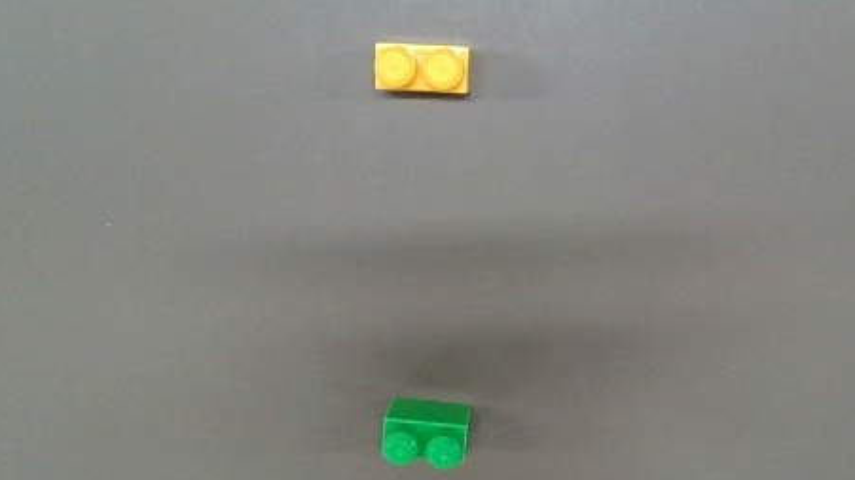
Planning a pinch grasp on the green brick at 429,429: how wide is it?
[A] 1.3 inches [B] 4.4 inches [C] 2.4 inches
[C]
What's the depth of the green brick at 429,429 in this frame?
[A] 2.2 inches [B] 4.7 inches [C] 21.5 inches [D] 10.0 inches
[C]
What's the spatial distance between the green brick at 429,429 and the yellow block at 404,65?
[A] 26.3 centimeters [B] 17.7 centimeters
[A]
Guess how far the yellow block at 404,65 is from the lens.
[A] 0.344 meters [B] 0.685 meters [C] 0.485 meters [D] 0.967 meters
[C]
